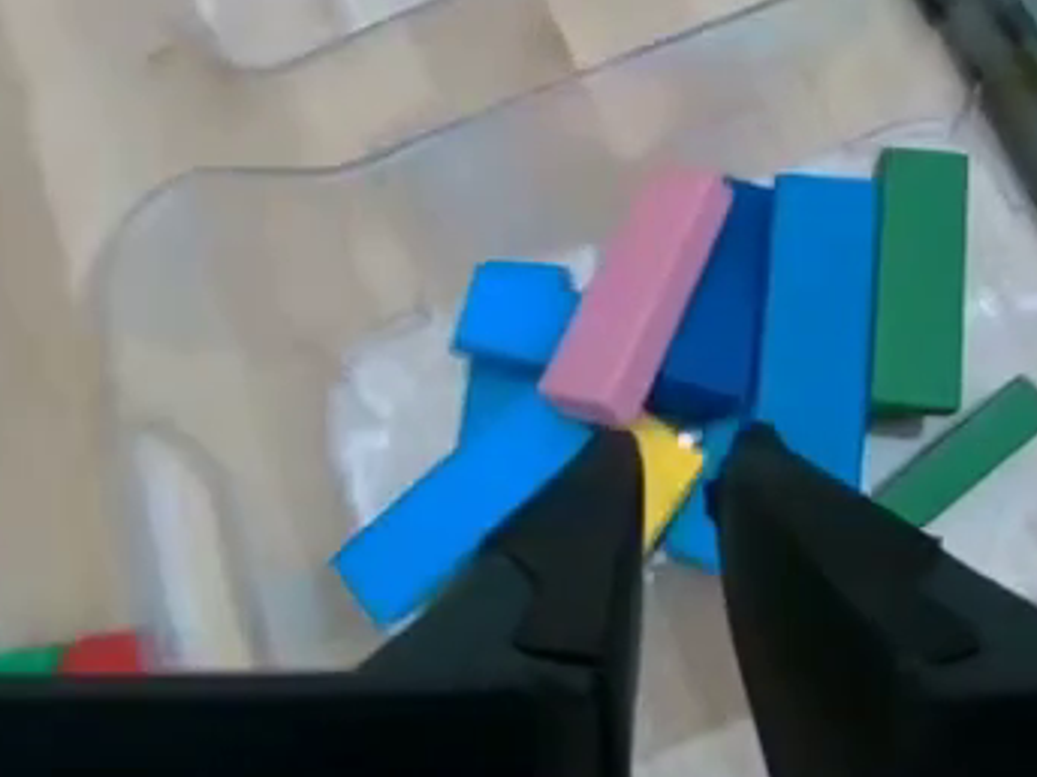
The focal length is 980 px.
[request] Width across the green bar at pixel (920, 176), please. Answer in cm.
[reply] Around 2.4 cm.
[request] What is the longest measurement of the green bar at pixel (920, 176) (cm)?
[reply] Around 7.6 cm.
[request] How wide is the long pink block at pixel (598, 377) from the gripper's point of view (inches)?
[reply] Around 1.0 in.
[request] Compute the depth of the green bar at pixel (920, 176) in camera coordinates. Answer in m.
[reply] Around 0.282 m.
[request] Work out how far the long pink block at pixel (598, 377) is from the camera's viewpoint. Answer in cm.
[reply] Around 25.9 cm.
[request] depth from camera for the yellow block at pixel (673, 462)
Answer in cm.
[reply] Around 26.4 cm.
